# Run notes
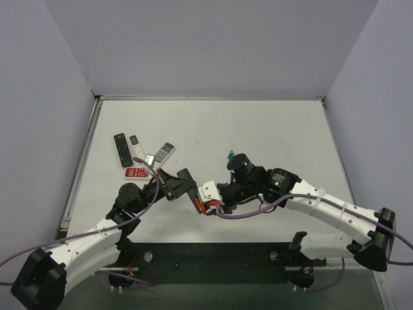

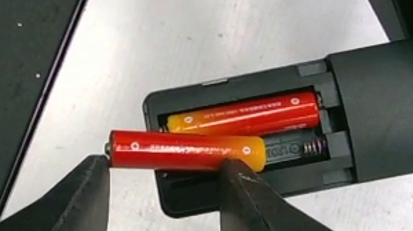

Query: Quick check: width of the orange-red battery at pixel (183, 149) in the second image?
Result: 10 millimeters
